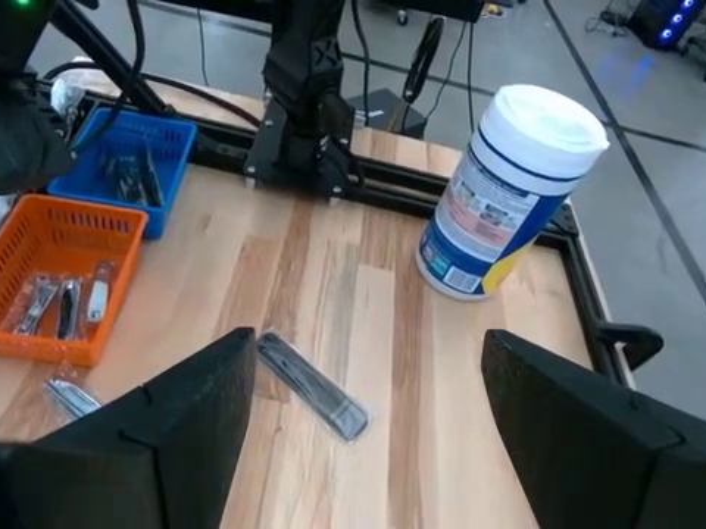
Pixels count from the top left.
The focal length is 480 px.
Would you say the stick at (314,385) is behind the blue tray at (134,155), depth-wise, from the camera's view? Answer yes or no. No
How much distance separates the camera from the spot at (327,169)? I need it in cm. 58.8 cm, roughly.
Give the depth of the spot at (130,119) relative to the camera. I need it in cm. 53.1 cm, roughly.
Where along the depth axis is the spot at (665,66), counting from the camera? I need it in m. Roughly 3.893 m from the viewpoint.
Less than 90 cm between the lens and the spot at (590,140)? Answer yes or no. Yes
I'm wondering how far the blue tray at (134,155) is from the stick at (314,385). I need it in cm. Close to 34.1 cm.
